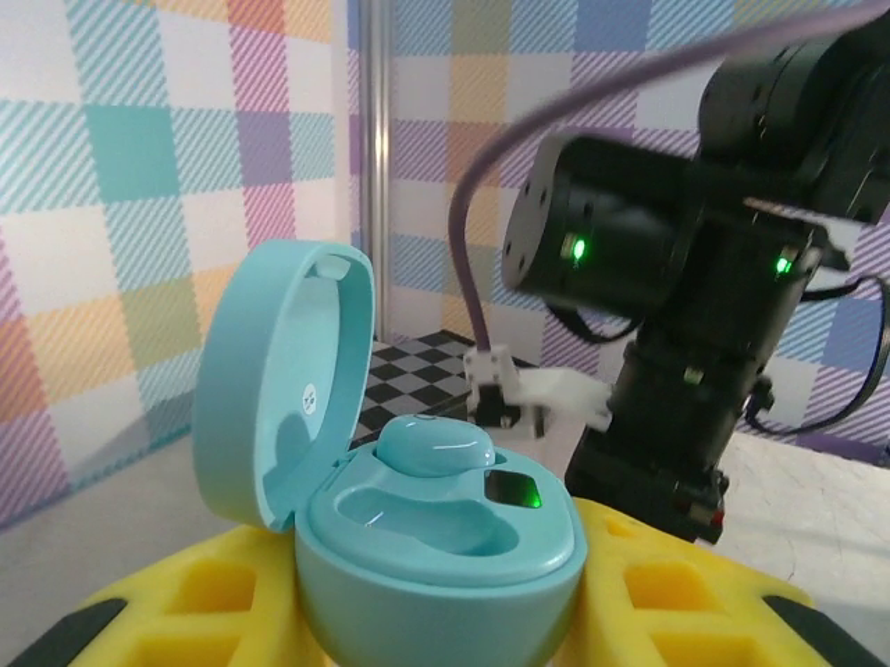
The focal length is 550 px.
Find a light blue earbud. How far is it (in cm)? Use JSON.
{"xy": [419, 445], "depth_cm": 8.2}
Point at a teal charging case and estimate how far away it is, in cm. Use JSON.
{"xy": [492, 535], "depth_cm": 6.8}
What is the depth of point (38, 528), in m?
0.465
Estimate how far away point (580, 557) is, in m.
0.065
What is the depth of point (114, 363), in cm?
55.7
